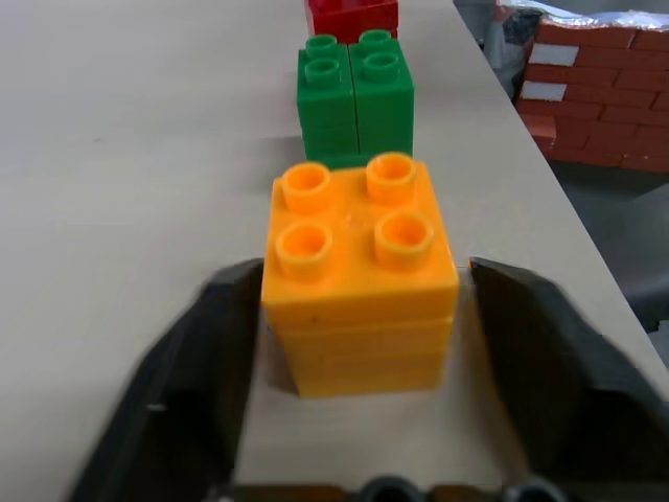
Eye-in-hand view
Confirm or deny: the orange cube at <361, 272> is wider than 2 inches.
Nope.
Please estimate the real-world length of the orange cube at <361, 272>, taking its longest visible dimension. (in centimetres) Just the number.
4.8
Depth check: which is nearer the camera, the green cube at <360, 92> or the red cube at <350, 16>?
green cube
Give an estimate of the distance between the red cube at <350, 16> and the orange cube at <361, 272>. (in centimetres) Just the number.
11.0
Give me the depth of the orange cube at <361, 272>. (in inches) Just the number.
2.7
